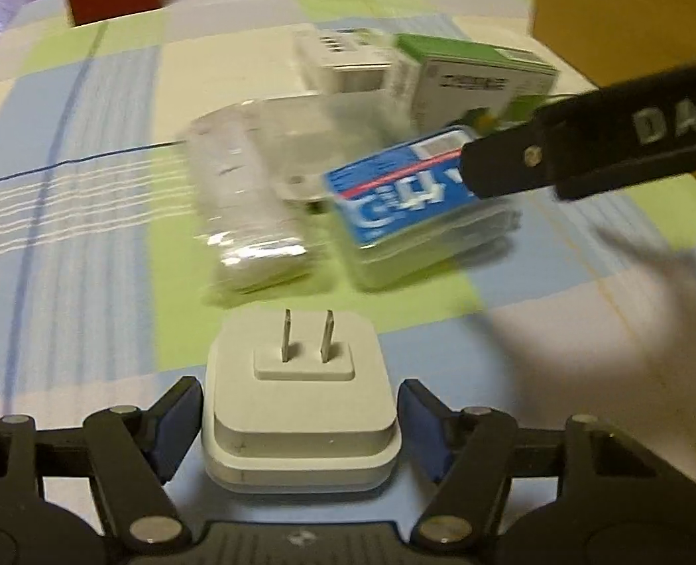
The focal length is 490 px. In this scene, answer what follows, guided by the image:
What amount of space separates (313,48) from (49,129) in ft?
0.668

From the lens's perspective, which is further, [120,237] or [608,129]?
[120,237]

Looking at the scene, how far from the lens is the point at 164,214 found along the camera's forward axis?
25.4 cm

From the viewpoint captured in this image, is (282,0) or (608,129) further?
(282,0)

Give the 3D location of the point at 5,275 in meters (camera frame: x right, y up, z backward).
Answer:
(-0.182, 0.002, -0.219)

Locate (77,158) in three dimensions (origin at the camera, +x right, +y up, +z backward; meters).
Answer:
(-0.178, 0.082, -0.285)

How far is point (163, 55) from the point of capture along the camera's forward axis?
0.378m

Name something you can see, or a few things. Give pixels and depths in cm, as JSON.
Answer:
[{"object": "blue-labelled case", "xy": [413, 202], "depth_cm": 21.0}, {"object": "white plug adapter", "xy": [299, 399], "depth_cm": 13.5}]

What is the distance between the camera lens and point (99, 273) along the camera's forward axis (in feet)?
0.737

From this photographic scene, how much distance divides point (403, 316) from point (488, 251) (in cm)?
6.3

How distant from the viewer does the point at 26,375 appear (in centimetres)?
18.4

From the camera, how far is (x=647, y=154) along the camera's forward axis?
0.282ft

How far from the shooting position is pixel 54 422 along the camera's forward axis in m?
0.172

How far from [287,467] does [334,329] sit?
4.6cm

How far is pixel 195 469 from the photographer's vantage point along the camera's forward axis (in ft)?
0.538

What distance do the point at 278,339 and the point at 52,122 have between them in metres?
0.294

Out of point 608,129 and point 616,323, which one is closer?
point 608,129

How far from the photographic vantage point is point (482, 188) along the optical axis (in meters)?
0.147
